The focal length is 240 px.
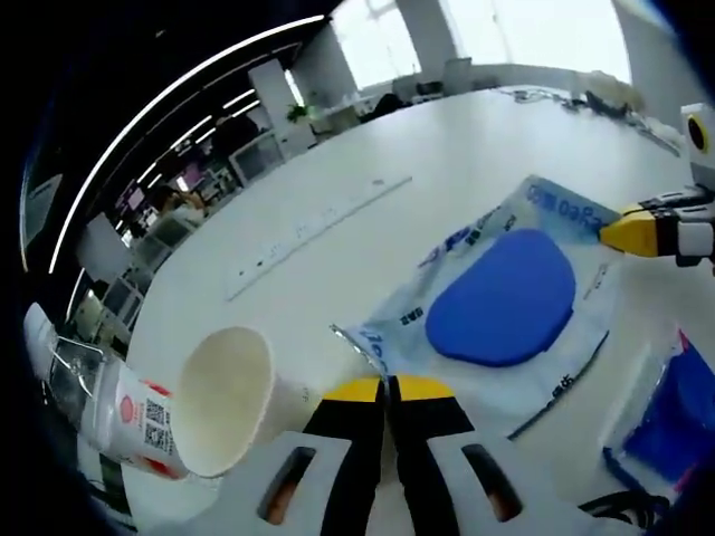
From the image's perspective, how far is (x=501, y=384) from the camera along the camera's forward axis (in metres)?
0.102

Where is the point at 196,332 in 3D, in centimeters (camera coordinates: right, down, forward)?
(-24.3, 7.5, 23.4)

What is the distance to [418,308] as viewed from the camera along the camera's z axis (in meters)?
0.153

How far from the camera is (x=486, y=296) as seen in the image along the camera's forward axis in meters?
0.136

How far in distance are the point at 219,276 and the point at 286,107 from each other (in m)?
5.365

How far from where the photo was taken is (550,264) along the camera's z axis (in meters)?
0.132

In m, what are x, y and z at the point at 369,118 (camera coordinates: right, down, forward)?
(-0.126, -1.615, 2.067)

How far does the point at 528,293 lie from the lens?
0.412ft

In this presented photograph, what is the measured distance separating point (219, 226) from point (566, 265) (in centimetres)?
68.7

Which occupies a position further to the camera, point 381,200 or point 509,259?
point 381,200

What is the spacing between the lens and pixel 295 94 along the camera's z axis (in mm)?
3857

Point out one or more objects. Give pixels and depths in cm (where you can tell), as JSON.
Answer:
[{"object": "clear plastic packet", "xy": [503, 302]}, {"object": "white desk", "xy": [369, 146], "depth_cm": 48.7}, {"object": "paper cup", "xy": [223, 400]}, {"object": "blue package", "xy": [676, 419]}, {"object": "bottle", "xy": [129, 415]}]

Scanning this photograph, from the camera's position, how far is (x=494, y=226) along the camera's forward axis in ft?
0.569

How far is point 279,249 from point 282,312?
0.113 m

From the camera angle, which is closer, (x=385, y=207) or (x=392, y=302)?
(x=392, y=302)

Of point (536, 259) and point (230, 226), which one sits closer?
point (536, 259)

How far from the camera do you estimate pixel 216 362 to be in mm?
82

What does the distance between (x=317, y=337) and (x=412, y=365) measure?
3.14 inches
